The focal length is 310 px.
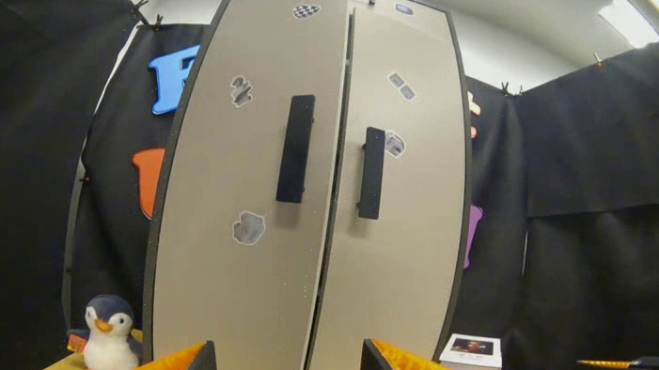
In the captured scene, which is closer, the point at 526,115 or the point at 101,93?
the point at 101,93

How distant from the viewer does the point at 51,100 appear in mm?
573

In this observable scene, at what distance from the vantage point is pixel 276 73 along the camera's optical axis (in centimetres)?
35.4

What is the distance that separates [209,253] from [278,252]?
0.088 meters

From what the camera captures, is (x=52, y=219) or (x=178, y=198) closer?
(x=178, y=198)

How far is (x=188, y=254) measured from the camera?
1.062ft

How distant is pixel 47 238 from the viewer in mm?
609

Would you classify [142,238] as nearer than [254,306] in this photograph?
No

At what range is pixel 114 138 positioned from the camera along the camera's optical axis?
33.41 inches

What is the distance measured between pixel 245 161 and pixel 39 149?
30.54 inches

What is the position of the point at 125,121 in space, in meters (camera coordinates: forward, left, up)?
(0.871, 0.711, 0.279)

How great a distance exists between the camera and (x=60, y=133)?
25.39 inches

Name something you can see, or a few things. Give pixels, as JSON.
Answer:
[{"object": "toy penguin", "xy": [107, 338]}]

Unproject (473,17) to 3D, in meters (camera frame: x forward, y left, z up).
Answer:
(1.451, -0.936, 1.210)

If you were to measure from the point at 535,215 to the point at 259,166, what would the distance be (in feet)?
3.768

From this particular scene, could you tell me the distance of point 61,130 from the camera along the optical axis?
645 mm

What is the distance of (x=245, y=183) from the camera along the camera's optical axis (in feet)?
1.077

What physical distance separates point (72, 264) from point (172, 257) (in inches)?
33.25
